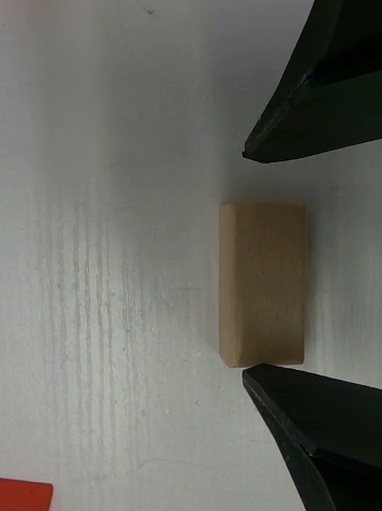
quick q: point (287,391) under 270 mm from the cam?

yes

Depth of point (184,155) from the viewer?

157 mm

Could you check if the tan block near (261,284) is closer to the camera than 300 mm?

yes

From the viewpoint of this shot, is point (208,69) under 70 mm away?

no

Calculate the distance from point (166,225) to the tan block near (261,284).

41 mm

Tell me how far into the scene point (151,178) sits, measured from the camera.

156 mm

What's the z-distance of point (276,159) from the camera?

147 mm

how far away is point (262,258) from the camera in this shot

145 mm

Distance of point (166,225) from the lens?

157 mm

